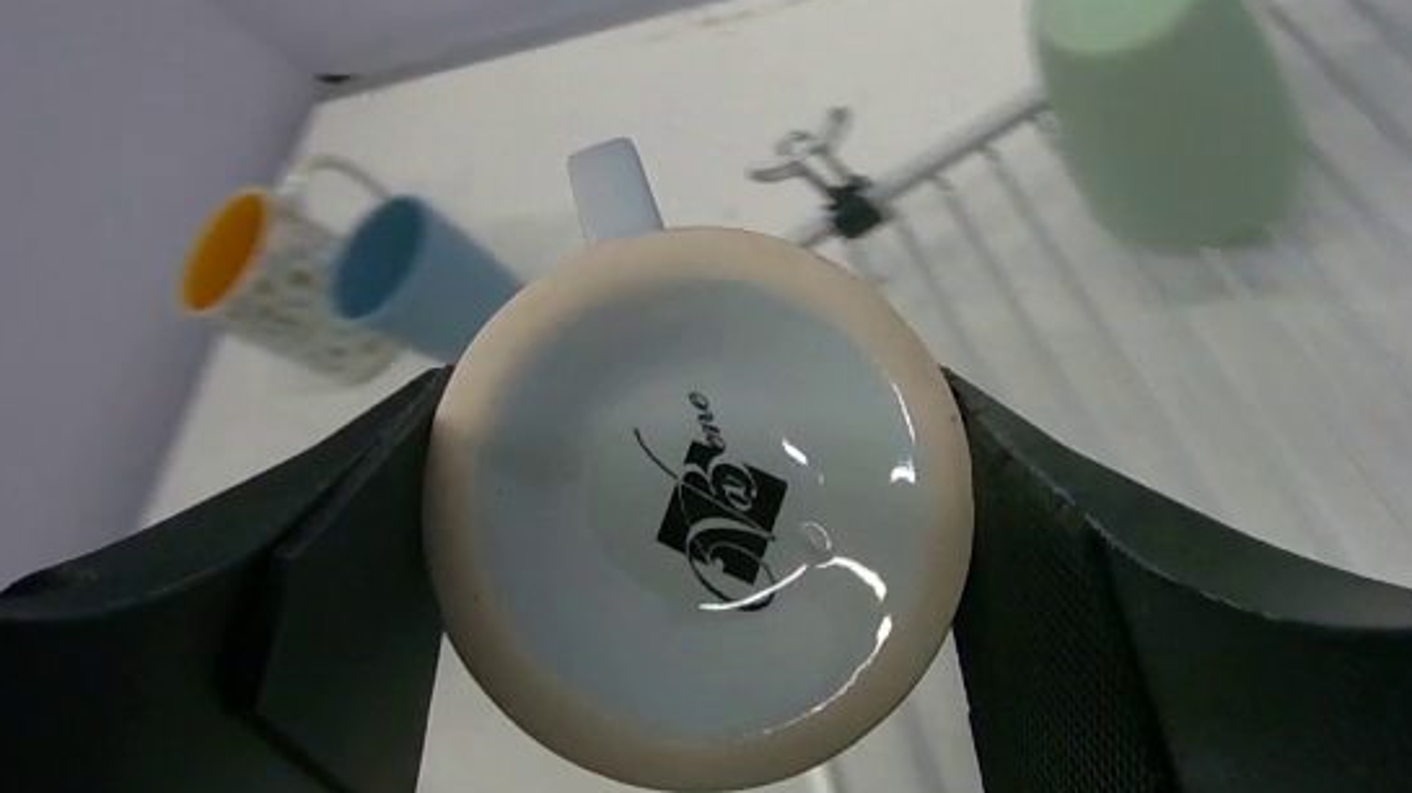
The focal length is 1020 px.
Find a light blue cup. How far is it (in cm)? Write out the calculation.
Pixel: (418, 309)
Opposite edges: (377, 331), (460, 231)
Apparent span = sqrt((460 - 377)^2 + (331 - 231)^2) = 130 px
True span: about 6.7 cm
Depth = focal length * true span / apparent span = 1020 * 6.7 / 130 = 52.6 cm
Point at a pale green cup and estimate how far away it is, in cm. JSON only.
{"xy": [1174, 110], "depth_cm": 30.6}
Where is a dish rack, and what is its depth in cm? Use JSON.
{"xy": [1307, 382], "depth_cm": 36.8}
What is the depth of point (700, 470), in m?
0.121
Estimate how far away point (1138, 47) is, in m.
0.294
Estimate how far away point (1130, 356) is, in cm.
40.7
